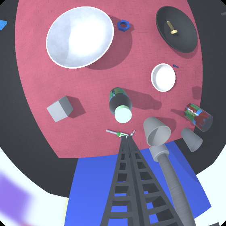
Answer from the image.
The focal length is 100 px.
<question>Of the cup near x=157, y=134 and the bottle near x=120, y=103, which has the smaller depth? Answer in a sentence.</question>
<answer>Checking the cup near x=157, y=134 against the bottle near x=120, y=103, the one with less depth is the bottle.</answer>
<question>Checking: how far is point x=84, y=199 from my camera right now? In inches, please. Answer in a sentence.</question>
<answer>Measured from the camera, point x=84, y=199 is 14.4 inches away.</answer>
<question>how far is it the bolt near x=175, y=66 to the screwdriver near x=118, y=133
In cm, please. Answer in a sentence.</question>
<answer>As the crow flies, the bolt near x=175, y=66 to the screwdriver near x=118, y=133 is 31.0 centimeters.</answer>
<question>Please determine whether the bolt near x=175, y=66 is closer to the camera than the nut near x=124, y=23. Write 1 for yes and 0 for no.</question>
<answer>0</answer>
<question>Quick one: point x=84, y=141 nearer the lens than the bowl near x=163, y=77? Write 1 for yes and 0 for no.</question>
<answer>0</answer>
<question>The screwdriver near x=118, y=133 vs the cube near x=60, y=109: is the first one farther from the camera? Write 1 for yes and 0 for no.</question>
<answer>1</answer>
